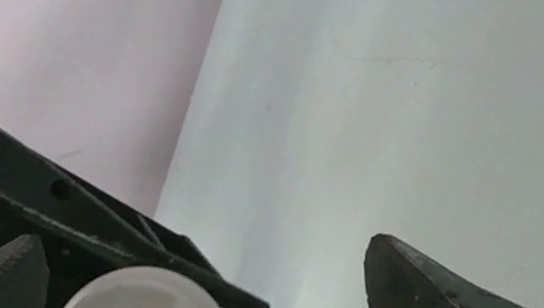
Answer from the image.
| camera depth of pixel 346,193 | 56.6 cm |
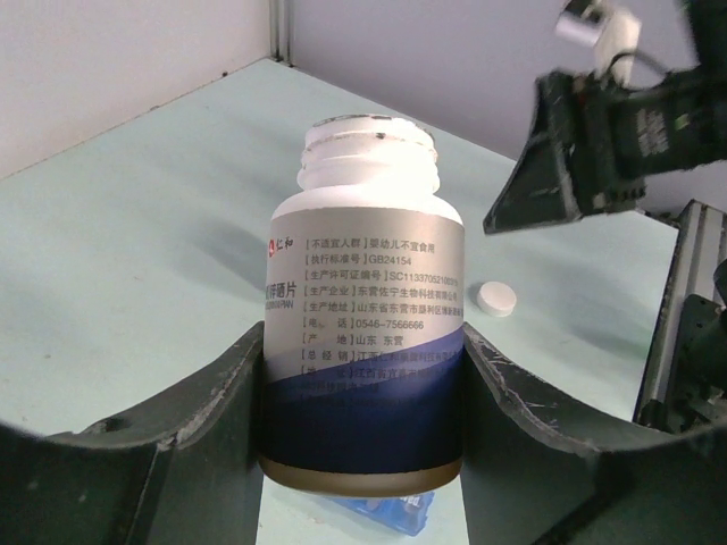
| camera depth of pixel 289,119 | 72.3 cm |
